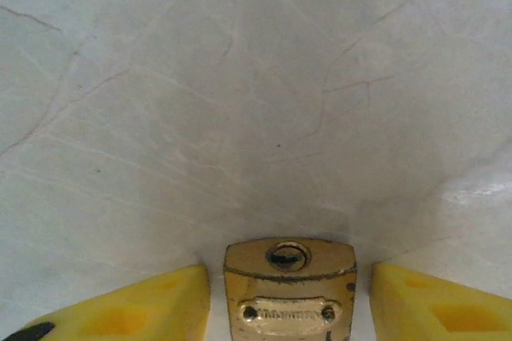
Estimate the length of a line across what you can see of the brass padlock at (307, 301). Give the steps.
Physical span ≈ 2.9 cm
Opposite edges: (228, 301), (353, 301)
Span in the image = 353 − 228 = 125 px
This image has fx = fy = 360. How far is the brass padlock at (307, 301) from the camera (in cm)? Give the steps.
Depth = focal length × physical span / span in the image = 360 × 2.9 / 125 = 8.4 cm
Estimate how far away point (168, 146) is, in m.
0.076
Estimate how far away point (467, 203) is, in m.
0.082
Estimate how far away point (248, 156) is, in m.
0.077
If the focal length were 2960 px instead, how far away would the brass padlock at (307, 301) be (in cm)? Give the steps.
Depth = focal length × physical span / span in the image = 2960 × 2.9 / 125 = 68.7 cm
